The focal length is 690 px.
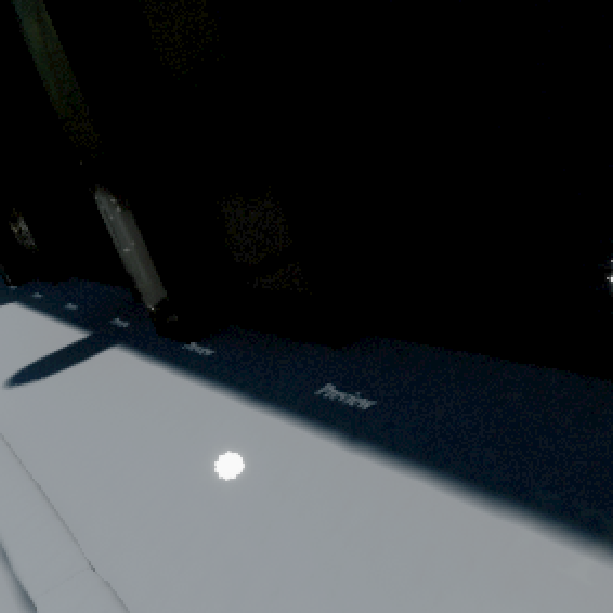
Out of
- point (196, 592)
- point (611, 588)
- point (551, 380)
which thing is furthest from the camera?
point (551, 380)

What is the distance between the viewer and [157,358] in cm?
723

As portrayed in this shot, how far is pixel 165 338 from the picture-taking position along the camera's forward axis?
7796 millimetres

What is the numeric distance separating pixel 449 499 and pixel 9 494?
11.1 ft

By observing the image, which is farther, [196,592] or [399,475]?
[399,475]

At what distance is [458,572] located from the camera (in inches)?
114

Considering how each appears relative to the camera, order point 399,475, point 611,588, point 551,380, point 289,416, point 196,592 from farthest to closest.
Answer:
1. point 289,416
2. point 551,380
3. point 399,475
4. point 196,592
5. point 611,588

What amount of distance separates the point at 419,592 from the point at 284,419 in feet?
6.89

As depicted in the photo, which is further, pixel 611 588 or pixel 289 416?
pixel 289 416

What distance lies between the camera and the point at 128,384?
6.73 meters

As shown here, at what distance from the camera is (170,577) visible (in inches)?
142

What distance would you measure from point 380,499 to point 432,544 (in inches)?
19.7

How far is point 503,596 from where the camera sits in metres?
2.69

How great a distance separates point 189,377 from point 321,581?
135 inches

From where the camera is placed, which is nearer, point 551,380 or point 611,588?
point 611,588

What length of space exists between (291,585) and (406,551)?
553mm

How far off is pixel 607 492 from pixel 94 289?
10.5 metres

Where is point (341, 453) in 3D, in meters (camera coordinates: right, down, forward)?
(0.22, 0.90, 4.16)

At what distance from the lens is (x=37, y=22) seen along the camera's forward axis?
263 inches

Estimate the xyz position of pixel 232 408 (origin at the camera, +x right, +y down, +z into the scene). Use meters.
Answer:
(-0.55, 0.79, 5.35)

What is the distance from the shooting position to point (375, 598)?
2.94 m

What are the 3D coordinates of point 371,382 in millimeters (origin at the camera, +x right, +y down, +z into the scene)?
(479, 553, 4928)

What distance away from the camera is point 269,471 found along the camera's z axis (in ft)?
14.0
